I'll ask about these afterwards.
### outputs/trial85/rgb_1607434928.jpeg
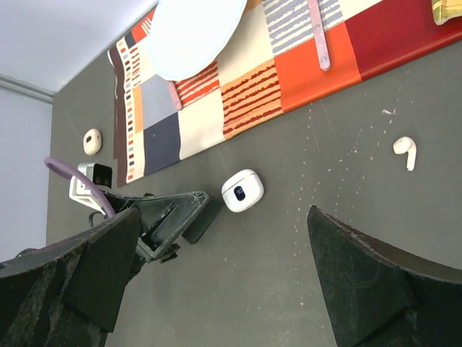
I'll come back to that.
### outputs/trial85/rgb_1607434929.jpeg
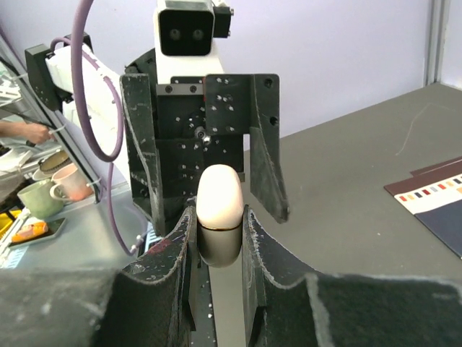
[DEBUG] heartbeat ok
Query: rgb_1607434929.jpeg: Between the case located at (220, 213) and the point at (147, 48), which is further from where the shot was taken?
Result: Looks like the point at (147, 48).
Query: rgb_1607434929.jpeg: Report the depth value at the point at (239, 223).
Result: Estimated at 129 mm.
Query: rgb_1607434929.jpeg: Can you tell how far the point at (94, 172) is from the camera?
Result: 793 mm, roughly.
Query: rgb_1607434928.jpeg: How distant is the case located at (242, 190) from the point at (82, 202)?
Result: Just about 190 mm.
